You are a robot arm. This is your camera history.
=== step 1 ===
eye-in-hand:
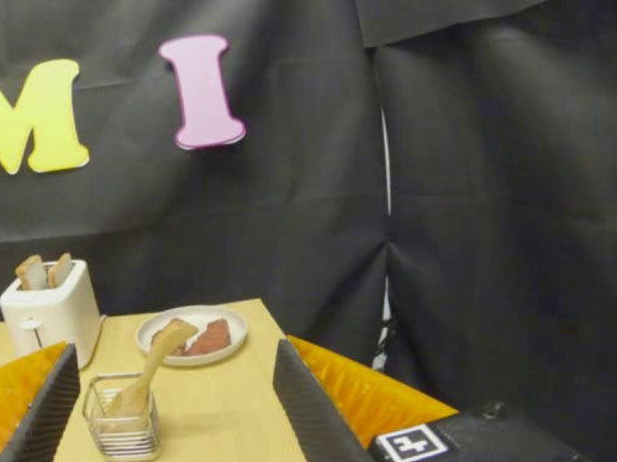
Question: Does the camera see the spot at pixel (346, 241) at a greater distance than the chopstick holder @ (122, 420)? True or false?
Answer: True

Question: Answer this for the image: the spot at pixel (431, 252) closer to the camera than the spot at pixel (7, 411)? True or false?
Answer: False

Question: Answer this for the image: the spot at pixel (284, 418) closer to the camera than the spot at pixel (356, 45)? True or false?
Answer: True

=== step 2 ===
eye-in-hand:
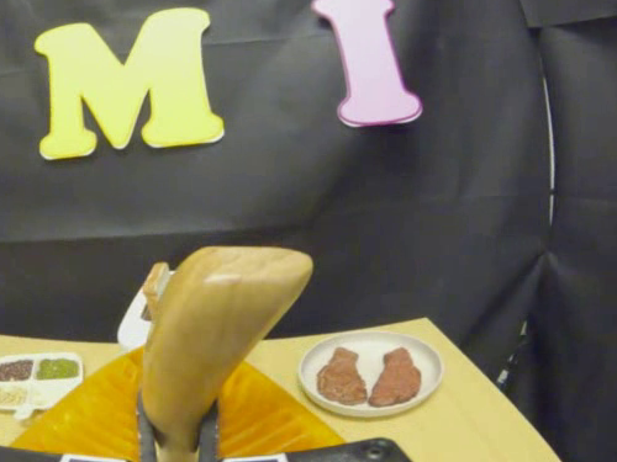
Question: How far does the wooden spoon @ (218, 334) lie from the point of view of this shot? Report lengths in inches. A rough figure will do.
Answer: Around 3 inches

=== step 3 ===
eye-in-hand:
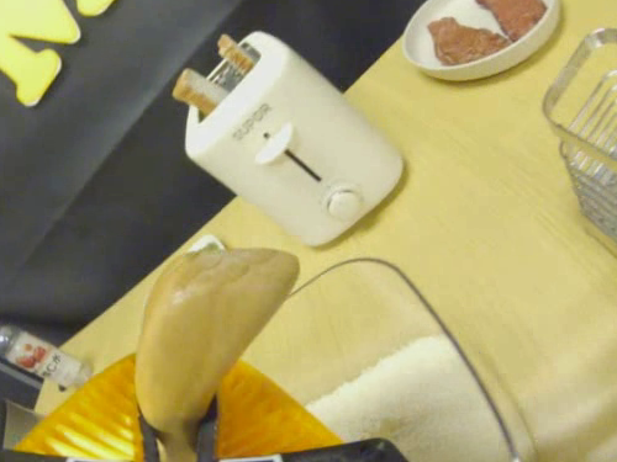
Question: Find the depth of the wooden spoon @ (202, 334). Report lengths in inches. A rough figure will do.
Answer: Around 3 inches

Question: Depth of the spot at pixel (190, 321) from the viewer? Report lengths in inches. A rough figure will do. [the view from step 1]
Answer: Around 28 inches

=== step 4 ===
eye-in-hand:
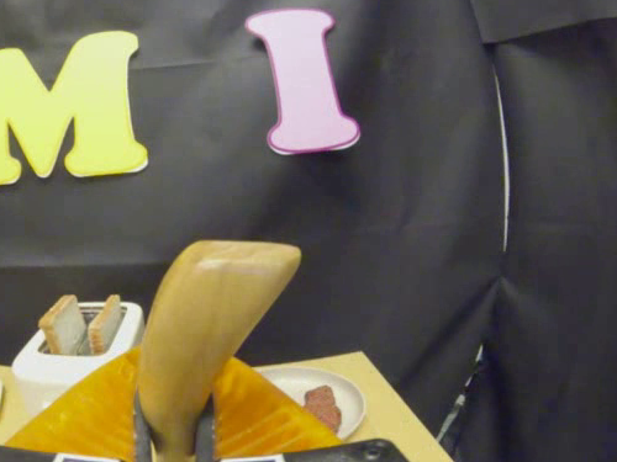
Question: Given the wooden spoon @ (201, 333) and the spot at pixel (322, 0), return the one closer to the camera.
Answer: The wooden spoon @ (201, 333)

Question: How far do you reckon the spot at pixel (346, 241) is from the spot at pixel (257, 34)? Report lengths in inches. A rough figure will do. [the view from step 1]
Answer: Around 25 inches

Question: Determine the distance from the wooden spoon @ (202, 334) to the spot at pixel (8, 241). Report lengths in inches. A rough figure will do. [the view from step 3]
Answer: Around 30 inches

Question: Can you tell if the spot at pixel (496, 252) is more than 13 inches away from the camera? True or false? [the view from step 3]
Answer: False

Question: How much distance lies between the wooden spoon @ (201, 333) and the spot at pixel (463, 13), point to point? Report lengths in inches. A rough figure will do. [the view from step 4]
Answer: Around 37 inches

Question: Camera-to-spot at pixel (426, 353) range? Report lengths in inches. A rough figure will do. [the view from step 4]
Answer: Around 34 inches

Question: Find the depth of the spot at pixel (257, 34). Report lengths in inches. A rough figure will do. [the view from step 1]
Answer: Around 34 inches

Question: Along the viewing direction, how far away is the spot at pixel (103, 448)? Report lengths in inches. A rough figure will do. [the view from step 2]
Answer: Around 3 inches

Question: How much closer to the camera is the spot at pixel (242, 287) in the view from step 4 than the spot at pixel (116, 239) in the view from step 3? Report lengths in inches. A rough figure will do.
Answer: 23 inches

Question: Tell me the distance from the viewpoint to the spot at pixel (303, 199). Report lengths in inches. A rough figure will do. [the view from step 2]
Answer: Around 29 inches

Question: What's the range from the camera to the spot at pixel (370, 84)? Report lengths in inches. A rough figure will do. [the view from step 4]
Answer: Around 28 inches

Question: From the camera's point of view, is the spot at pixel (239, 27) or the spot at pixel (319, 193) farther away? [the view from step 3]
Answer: The spot at pixel (239, 27)

